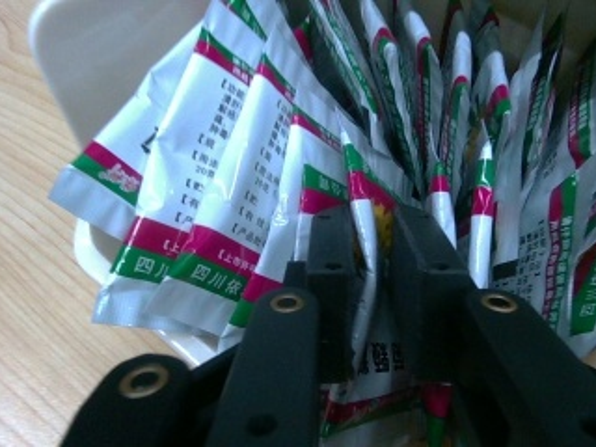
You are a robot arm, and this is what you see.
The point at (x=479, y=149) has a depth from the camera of 9.8 centimeters.
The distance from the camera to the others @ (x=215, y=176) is 10.4 centimeters.
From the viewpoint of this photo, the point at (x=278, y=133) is 11.2 centimeters away.
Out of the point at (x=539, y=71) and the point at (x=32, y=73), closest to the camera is the point at (x=539, y=71).
